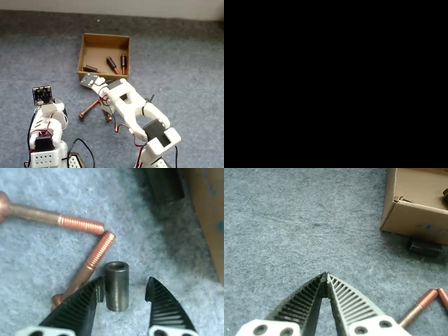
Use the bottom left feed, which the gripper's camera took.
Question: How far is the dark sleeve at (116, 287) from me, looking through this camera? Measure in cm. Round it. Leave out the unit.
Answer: 11

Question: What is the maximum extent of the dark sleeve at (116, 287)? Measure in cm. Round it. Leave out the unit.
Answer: 4

